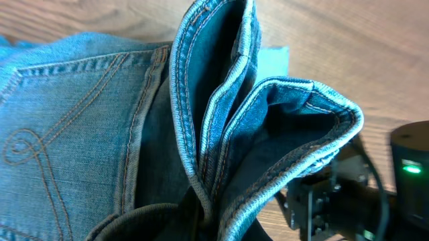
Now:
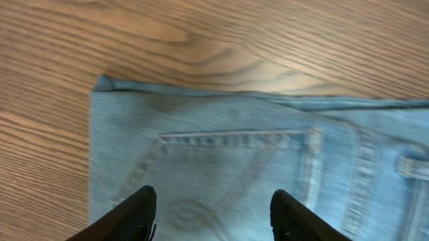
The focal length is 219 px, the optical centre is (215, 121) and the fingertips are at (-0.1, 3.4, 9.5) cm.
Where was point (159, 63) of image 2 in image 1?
[54, 21]
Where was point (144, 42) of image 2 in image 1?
[36, 0]
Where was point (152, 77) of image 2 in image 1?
[48, 32]
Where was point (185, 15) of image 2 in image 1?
out of view
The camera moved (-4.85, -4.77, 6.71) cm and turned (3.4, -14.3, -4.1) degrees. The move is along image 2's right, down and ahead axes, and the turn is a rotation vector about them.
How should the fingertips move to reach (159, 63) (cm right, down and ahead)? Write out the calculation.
Match in image 1: (54, 21)
Lens distortion: small, but the point shifts too little to triangulate reliably
Estimated depth ≈ 19.5 cm
Right of the camera = (x - centre x) * depth / focal length = (159 - 215) * 19.5 / 219 = -5.0 cm
Down from the camera = (y - centre y) * depth / focal length = (63 - 121) * 19.5 / 219 = -5.2 cm
From the fingertips = (right, down, depth) - fingertips = (-5.0, -5.2, 19.5) - (-0.1, 3.4, 9.5) = (-4.9, -8.6, 10.0) cm
Between the fingers? no
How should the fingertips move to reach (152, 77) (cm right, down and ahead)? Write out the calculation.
Match in image 1: (48, 32)
Lens distortion: small
Corrected for the turn = (48, 32) rotated by (-3.4, 14.3, 4.1) degrees = (129, 49)
Parallax in y = 49 - 77 = -28 px
Pixels from centre = 49 - 121 = -72 px
Depth = (focal length * move down - pixels from centre * move ahead) / parallax = (219 * (-4.77) - (-72) * 6.71) / (-28) = (-1044.63 - (-483.12)) / (-28) = -561.51 / (-28) = 20.1 cm
Right of the camera = (x - centre x) * depth / focal length = (152 - 215) * 20.1 / 219 = -5.8 cm
Down from the camera = (y - centre y) * depth / focal length = (77 - 121) * 20.1 / 219 = -4.0 cm
From the fingertips = (right, down, depth) - fingertips = (-5.8, -4.0, 20.1) - (-0.1, 3.4, 9.5) = (-5.7, -7.4, 10.6) cm
Between the fingers? no
